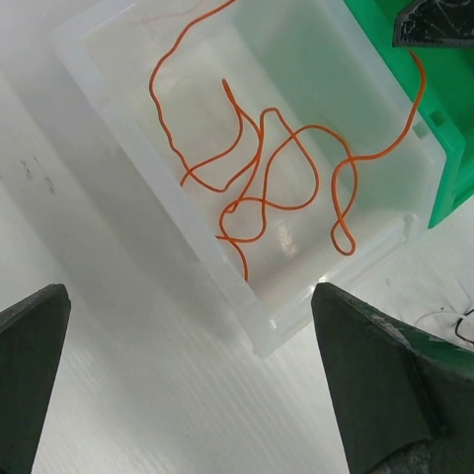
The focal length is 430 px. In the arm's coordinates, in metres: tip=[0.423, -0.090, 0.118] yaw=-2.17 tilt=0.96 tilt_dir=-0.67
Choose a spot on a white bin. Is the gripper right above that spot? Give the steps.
White bin: pixel (288, 48)
Spot straight below the gripper: (175, 283)
Gap right in the image ≈ 0.062 m
Gap up in the image ≈ 0.129 m
Image right, in the arm's axes = (cos(yaw), sin(yaw)) = (cos(-2.17), sin(-2.17)) = (-0.564, -0.826)
Image up, in the arm's axes = (-sin(yaw), cos(yaw)) = (0.826, -0.564)
Move = gap right · image right + gap up · image up = 0.062 · (-0.564, -0.826) + 0.129 · (0.826, -0.564) = (0.072, -0.124) m
Goal = tip + move = (0.423, -0.090) + (0.072, -0.124) = (0.495, -0.214) m
Length of the move = √(0.072² + (-0.124)²) = 0.143 m
Lined up (within 0.02 m)? 0.143 ≥ 0.02, so no
